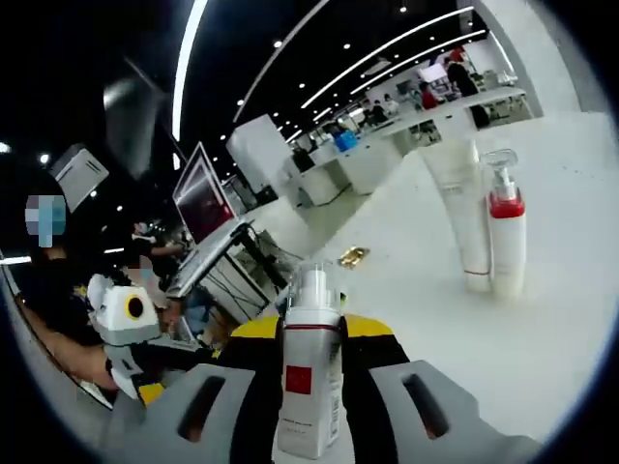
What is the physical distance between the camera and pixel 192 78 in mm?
1906

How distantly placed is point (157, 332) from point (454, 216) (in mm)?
354

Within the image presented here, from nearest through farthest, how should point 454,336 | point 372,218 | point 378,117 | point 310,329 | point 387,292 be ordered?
point 310,329 < point 454,336 < point 387,292 < point 372,218 < point 378,117

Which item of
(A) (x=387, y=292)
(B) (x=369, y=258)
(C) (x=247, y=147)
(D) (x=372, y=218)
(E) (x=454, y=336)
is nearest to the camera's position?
(E) (x=454, y=336)

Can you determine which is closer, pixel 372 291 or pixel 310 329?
pixel 310 329

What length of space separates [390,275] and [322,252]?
0.241 metres

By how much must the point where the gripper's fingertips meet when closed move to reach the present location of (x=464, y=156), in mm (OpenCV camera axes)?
(121, -118, 5)

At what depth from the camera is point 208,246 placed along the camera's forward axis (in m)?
0.504

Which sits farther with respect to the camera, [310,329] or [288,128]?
[288,128]

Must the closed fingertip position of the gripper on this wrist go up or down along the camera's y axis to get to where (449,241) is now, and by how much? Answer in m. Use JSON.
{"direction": "up", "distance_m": 0.032}

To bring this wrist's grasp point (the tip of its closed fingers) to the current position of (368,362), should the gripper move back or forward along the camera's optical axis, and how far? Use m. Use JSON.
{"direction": "back", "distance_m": 0.060}

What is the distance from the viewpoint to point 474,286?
19.0 centimetres

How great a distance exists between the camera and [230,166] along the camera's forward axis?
5.140m

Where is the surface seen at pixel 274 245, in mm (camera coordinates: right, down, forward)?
(-367, 165, 2010)

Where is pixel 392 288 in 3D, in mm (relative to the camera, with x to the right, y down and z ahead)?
(132, 98, 306)

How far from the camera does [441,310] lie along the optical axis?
0.215 meters

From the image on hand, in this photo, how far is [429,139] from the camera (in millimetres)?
2978

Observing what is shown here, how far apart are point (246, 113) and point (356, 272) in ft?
15.686

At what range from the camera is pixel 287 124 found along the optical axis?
4.958m

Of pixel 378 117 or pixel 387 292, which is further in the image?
pixel 378 117

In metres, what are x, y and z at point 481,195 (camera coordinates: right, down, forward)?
(0.150, -0.029, 0.133)

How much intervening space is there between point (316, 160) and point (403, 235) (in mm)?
3287

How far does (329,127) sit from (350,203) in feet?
9.572

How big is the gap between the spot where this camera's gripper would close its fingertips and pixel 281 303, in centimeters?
34.5

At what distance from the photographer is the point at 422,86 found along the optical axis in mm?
3435

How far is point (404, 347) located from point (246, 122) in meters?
5.283

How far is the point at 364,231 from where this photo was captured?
1.721 ft
